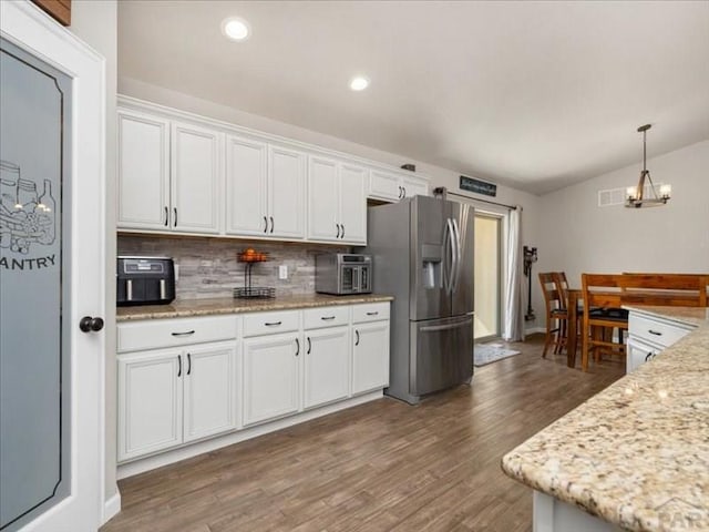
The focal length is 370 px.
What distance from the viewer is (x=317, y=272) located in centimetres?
356

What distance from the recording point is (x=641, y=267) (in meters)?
5.69

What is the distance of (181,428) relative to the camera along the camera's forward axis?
221 centimetres

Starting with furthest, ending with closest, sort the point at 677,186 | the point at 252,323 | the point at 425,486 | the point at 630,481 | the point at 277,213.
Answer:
1. the point at 677,186
2. the point at 277,213
3. the point at 252,323
4. the point at 425,486
5. the point at 630,481

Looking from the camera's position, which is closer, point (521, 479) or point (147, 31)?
point (521, 479)

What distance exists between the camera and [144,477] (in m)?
2.11

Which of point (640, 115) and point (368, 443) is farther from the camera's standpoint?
point (640, 115)

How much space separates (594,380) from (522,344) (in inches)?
72.2

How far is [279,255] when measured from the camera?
11.0 ft

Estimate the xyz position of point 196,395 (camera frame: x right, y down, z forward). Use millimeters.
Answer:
(-971, 794, 2266)

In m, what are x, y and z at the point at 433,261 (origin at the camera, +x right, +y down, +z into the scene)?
(0.72, -0.05, 3.36)

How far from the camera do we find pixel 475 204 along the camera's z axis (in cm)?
561

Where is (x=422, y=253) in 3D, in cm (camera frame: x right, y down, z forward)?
(60, -11, 325)

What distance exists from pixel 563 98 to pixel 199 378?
3905mm

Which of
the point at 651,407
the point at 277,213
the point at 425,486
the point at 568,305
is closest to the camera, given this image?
the point at 651,407

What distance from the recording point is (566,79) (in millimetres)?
3170

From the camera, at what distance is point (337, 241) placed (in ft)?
11.0

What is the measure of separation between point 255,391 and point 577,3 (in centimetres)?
328

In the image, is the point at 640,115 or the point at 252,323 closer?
the point at 252,323

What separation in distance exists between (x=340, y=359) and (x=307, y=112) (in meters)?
2.14

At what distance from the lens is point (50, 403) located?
1456 mm

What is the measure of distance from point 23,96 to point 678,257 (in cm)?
717

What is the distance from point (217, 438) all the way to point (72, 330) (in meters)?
1.26
